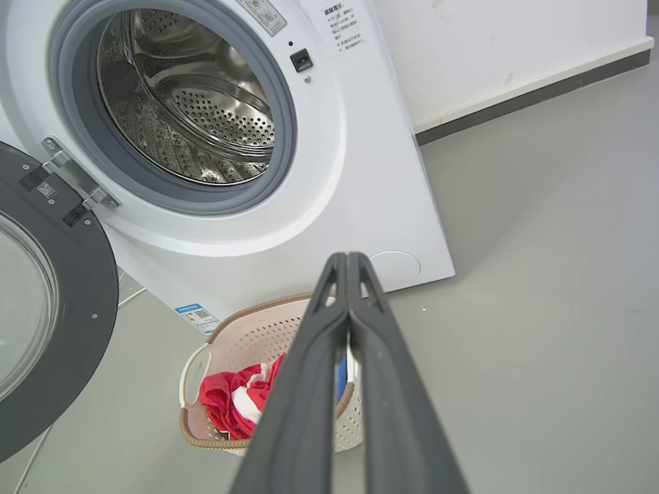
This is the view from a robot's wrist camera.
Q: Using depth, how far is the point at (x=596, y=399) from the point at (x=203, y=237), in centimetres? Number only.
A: 66.6
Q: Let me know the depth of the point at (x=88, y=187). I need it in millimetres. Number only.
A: 564
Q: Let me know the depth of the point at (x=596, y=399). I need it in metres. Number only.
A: 0.441
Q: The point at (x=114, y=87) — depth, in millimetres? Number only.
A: 700
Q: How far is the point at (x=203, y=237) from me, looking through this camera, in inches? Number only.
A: 24.9
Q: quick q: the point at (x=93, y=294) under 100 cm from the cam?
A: Yes.
